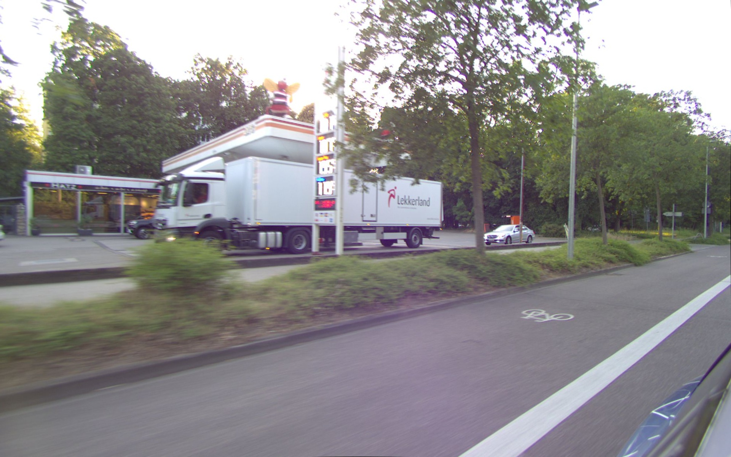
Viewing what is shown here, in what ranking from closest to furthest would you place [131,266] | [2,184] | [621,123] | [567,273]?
[131,266], [567,273], [621,123], [2,184]

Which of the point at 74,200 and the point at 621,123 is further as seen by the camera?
the point at 74,200

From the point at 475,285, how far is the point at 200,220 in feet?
31.8

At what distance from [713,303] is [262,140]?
1448 cm

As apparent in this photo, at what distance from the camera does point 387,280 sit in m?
7.02

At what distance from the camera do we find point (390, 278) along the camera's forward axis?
7083 mm

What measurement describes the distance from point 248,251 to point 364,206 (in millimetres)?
5732

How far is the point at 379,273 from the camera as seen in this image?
710 centimetres

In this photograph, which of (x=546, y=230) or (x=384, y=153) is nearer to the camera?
(x=384, y=153)

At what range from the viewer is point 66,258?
554 inches

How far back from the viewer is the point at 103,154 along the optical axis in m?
38.6

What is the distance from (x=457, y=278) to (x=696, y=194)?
38625 mm

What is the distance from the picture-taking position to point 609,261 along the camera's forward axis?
13817mm

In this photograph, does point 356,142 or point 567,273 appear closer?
point 356,142

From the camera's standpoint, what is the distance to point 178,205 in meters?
12.9

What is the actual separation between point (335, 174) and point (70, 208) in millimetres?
22989

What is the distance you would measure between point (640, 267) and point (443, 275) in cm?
1034

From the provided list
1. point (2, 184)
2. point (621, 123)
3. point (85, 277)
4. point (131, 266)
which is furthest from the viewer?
point (2, 184)

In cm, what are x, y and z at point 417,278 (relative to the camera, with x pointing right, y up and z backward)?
(112, -102, -746)

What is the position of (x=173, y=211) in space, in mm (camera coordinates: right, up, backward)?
(-6353, 407, -12790)

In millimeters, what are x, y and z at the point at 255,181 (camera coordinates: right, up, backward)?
(-4003, 1582, -14364)

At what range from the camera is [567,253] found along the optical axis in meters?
13.7

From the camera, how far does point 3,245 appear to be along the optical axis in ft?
63.2
